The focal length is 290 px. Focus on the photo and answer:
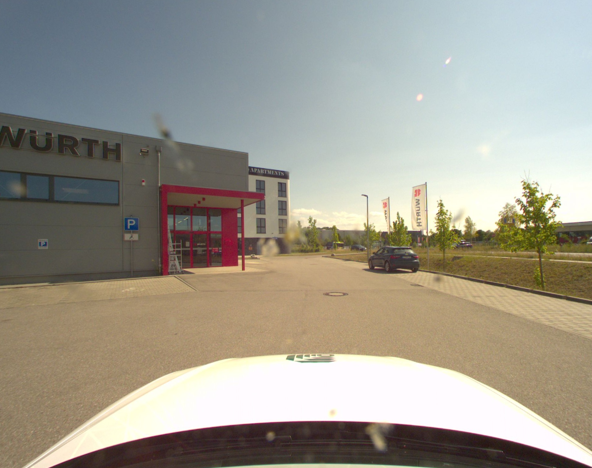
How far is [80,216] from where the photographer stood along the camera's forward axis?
1331 centimetres

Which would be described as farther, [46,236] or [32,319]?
[46,236]

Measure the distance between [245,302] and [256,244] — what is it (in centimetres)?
4172

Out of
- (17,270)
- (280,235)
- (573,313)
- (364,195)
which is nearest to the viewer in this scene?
(573,313)

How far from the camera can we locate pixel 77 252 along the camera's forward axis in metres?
13.2

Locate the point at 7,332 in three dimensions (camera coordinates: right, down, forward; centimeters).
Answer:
(-513, 173, 541)

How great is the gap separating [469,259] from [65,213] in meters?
26.0

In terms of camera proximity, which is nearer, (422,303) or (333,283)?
(422,303)

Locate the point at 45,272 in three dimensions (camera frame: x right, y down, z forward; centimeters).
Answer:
(-1037, 158, 1260)

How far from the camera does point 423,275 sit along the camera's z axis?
1341 centimetres

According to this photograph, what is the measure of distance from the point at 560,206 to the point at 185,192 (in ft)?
58.3

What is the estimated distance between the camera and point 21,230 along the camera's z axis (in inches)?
485

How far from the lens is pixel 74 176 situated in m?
13.3

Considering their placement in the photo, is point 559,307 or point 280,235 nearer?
point 559,307

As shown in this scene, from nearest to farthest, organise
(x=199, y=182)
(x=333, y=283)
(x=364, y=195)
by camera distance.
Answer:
1. (x=333, y=283)
2. (x=199, y=182)
3. (x=364, y=195)

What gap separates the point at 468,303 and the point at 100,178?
15.2m

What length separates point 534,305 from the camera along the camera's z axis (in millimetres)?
6780

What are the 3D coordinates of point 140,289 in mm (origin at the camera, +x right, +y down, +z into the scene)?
(-5292, 1900, 10221)

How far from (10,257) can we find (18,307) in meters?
6.44

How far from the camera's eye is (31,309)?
289 inches

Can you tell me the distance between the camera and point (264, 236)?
4999cm

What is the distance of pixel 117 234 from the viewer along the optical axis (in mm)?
13945

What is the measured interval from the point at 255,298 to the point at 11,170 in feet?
38.8
